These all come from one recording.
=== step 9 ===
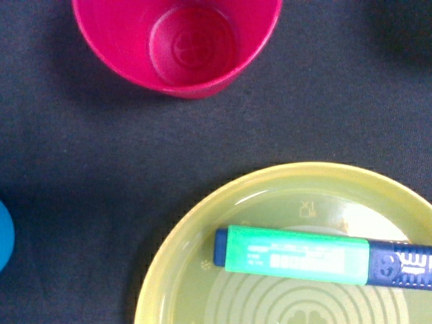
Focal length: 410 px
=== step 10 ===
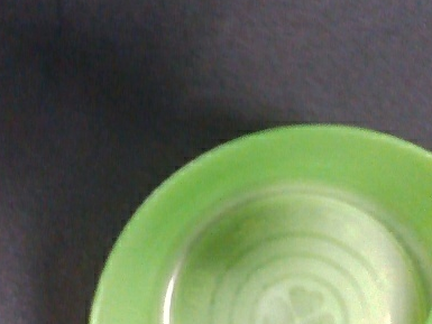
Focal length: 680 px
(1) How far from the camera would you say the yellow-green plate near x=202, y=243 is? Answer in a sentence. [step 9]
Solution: The range from the camera to the yellow-green plate near x=202, y=243 is 23 cm.
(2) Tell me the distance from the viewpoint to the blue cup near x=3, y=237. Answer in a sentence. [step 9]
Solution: From where the picture was taken, the blue cup near x=3, y=237 is about 22 cm away.
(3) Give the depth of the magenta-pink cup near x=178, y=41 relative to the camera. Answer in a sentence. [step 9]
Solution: From the lens, the magenta-pink cup near x=178, y=41 is about 23 cm away.
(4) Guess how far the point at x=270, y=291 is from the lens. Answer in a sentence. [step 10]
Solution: The camera is separated from the point at x=270, y=291 by 22 cm.
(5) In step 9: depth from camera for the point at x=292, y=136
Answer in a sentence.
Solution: The photo places the point at x=292, y=136 at a depth of 23 cm.
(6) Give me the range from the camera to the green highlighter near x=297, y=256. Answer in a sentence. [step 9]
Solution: From the lens, the green highlighter near x=297, y=256 is about 22 cm away.
